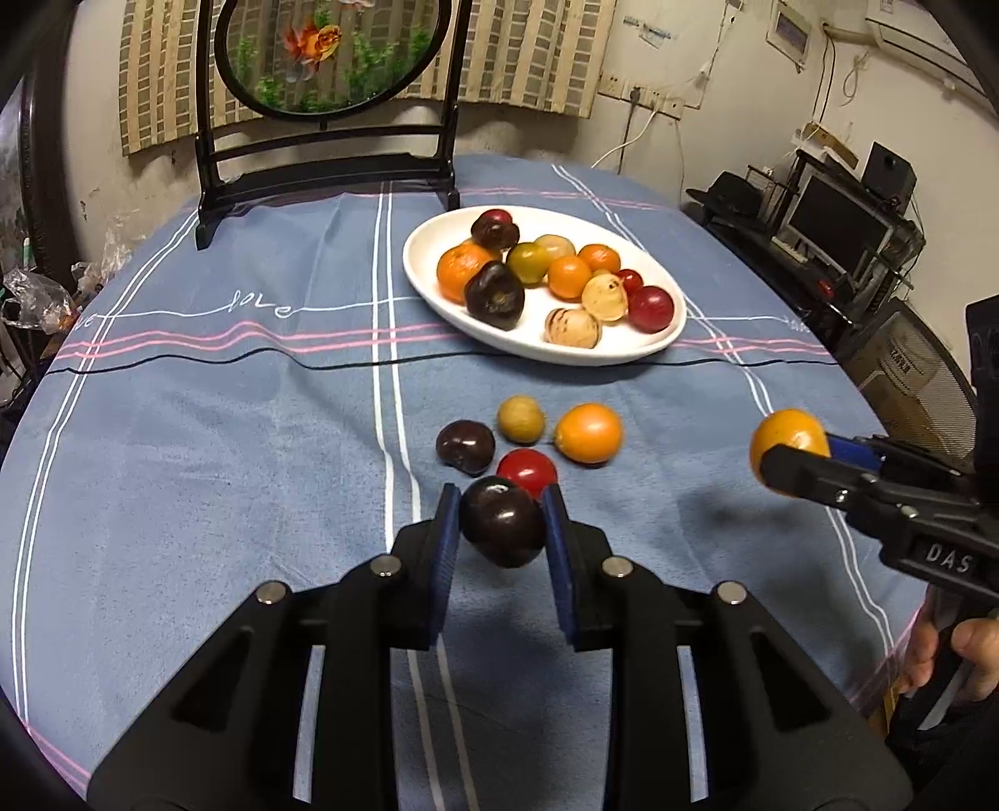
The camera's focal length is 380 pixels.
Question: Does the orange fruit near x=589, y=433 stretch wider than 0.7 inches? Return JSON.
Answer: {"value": true}

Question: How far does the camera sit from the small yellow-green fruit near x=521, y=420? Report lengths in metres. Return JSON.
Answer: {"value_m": 0.219}

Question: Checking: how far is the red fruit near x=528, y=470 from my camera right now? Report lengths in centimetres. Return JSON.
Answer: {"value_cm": 18.8}

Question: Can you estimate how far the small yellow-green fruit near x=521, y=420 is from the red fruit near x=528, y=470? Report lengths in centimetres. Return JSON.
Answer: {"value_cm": 3.9}

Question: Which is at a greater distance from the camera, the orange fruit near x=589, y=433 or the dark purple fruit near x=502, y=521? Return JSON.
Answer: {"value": "orange fruit"}

